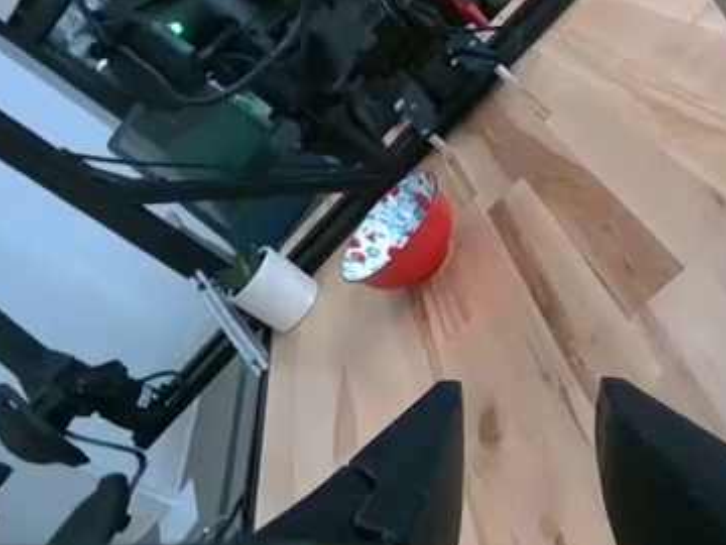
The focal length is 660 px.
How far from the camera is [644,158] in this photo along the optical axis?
435mm

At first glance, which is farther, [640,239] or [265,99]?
[265,99]

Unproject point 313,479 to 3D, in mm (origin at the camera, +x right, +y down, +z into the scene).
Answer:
(-39, 171, 547)

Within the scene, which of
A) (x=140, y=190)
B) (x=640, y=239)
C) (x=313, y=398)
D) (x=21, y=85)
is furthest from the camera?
(x=21, y=85)

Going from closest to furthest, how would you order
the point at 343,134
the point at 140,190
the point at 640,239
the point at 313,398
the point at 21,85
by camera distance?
the point at 640,239
the point at 343,134
the point at 313,398
the point at 140,190
the point at 21,85

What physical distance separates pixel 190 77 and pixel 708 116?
0.368 meters

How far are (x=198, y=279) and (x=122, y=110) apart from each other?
3.117 metres

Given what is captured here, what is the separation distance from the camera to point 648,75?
494 mm

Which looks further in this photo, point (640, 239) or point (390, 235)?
point (390, 235)

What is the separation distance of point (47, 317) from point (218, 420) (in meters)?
2.798

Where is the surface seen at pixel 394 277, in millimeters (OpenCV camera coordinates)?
(28, 5, 561)

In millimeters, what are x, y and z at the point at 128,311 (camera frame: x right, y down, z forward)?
(-1121, 195, 3384)

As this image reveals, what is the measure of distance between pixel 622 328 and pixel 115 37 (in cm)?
38.9

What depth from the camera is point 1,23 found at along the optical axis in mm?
3535

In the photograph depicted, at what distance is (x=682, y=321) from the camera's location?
324 millimetres

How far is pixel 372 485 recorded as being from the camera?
6.8 cm

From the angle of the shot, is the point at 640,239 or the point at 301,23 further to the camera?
the point at 301,23

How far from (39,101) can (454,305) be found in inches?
137.55

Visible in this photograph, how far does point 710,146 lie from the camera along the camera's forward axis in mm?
385

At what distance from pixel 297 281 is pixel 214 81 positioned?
1.016 feet

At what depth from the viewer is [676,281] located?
34.3cm

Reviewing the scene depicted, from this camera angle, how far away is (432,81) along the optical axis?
2.463ft

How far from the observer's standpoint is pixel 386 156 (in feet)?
2.651
